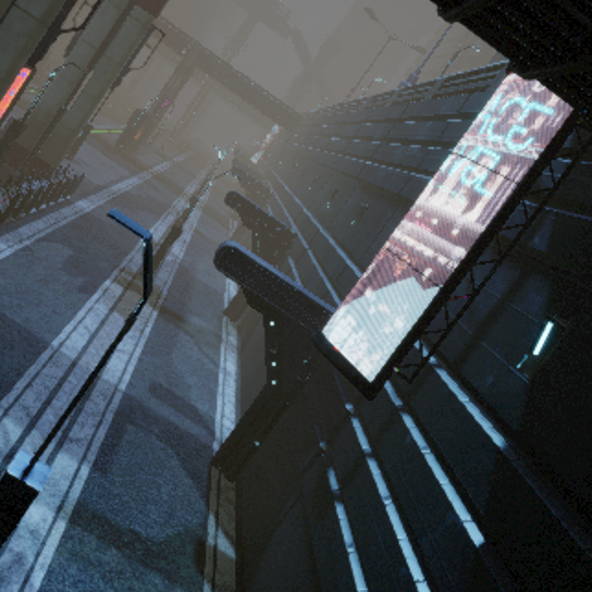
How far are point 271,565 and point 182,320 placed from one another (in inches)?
484

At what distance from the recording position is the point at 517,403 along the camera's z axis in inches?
329

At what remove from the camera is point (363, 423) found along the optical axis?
11744mm

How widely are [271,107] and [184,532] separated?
50934 mm

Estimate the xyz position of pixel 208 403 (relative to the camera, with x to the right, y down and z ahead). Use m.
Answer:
(-2.67, 3.08, 18.30)

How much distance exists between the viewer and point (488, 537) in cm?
761

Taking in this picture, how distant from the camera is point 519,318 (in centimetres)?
930

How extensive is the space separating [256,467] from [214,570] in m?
3.30

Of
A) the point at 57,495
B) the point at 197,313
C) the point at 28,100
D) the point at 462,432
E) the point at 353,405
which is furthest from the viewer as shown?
the point at 28,100

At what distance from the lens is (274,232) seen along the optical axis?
26.0 m

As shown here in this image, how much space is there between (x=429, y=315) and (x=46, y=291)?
1192 centimetres

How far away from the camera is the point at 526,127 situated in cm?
1210

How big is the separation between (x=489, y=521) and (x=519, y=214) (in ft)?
17.4

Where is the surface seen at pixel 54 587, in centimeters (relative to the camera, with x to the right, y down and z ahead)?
(-368, 429, 947)

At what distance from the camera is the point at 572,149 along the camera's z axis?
10.2 m

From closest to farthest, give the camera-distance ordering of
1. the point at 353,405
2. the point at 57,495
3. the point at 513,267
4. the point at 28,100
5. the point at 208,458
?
the point at 513,267 → the point at 57,495 → the point at 353,405 → the point at 208,458 → the point at 28,100

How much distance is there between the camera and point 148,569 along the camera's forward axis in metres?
11.1

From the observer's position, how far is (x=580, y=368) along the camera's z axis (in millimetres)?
7717

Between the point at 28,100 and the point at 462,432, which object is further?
the point at 28,100

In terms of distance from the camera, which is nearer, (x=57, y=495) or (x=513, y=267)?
(x=513, y=267)

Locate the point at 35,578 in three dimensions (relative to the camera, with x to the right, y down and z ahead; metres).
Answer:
(-3.93, 4.13, 9.37)

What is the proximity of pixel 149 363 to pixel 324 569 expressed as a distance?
9.63 meters

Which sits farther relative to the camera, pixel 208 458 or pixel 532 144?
pixel 208 458
